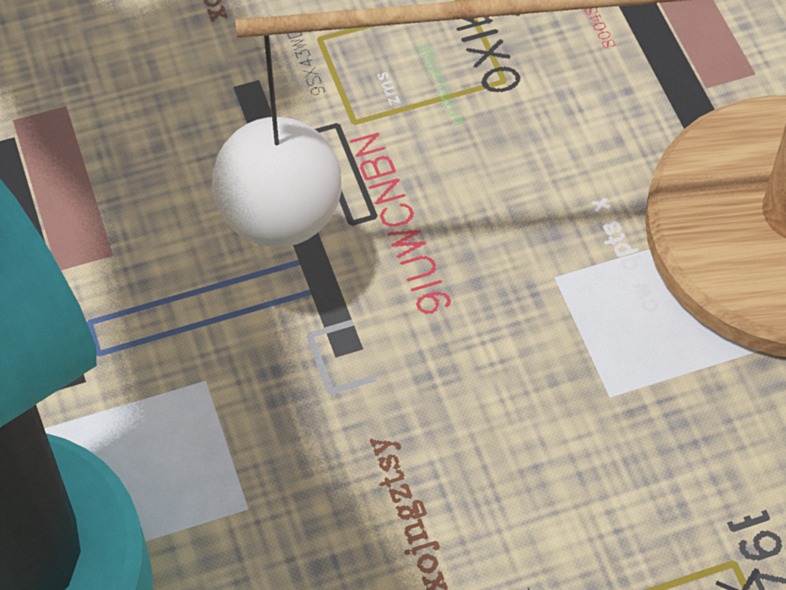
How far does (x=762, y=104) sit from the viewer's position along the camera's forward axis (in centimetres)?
63.4

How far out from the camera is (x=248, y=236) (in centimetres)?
56.0

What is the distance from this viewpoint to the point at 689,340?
0.601m

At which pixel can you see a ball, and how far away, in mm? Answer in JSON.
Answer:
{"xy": [277, 182], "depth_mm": 546}

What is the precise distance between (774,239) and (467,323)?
10.4 centimetres

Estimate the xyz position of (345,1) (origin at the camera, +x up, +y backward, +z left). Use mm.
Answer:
(108, -677, 18)

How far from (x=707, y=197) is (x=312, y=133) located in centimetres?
14.2

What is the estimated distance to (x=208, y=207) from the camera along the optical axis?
0.629 metres

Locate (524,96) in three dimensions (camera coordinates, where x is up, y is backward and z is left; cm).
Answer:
(7.1, -65.4, -4.7)

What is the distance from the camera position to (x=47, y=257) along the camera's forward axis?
0.401 meters

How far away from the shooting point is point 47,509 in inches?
18.99

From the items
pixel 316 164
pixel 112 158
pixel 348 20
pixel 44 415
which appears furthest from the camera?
pixel 112 158

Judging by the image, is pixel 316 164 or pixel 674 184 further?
pixel 674 184

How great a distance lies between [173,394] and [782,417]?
0.639 feet

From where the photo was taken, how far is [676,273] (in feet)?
1.968

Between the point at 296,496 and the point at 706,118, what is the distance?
7.64 inches

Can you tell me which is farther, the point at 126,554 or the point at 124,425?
the point at 124,425

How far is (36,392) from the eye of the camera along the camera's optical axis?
0.418 m
